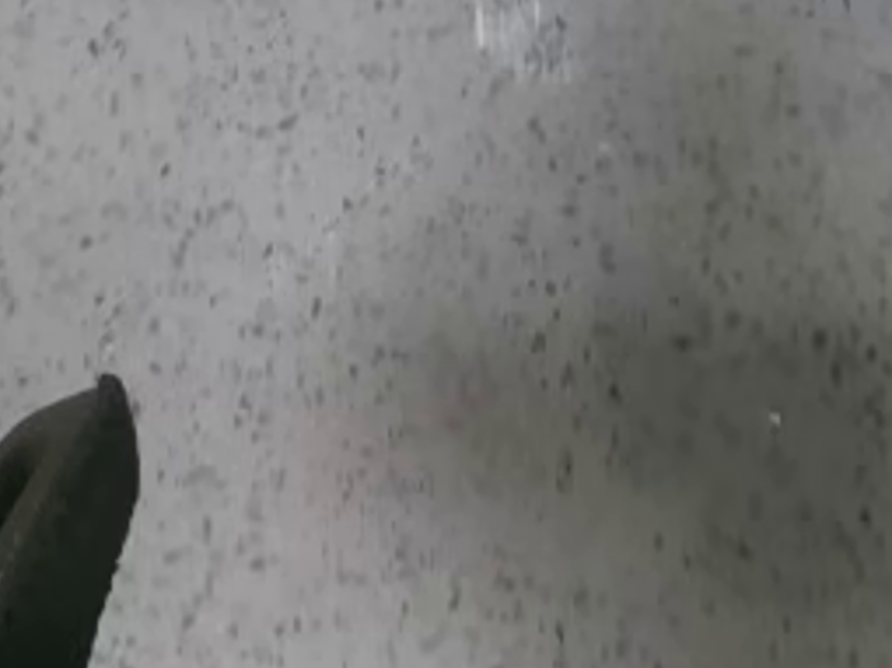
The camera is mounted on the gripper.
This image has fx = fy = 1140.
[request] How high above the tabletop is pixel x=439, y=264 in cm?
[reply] 0.0
